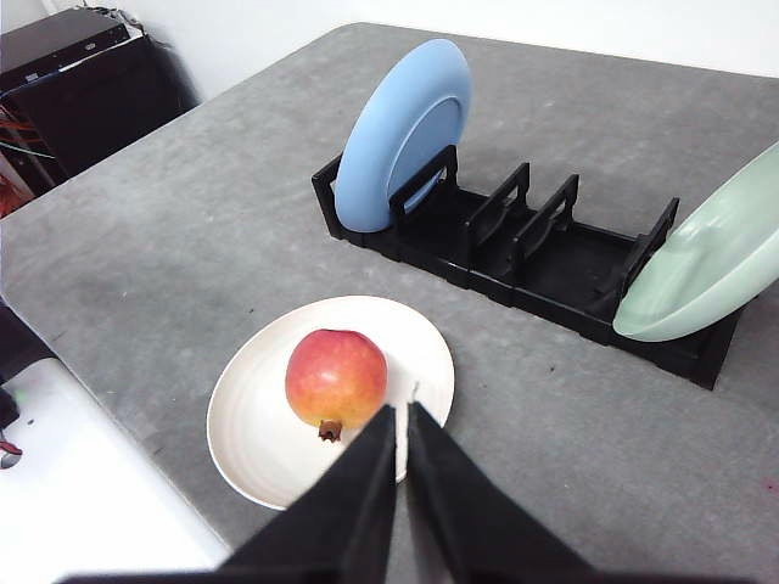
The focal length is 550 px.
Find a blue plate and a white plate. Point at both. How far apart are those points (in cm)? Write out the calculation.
Blue plate: at (415, 114), depth ≈ 46.9 cm
White plate: at (269, 453), depth ≈ 42.9 cm
Difference across the image ≈ 29.9 cm
Depth difference = 46.9 - 42.9 = 4.0 cm
Distance = sqrt(difference across the image^2 + depth difference^2) = sqrt(29.9^2 + 4.0^2) = 30.2 cm
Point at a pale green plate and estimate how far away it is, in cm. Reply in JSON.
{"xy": [726, 274], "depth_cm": 31.0}
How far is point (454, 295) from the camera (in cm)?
52.6
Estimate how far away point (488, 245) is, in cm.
53.7
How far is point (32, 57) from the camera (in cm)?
144.4
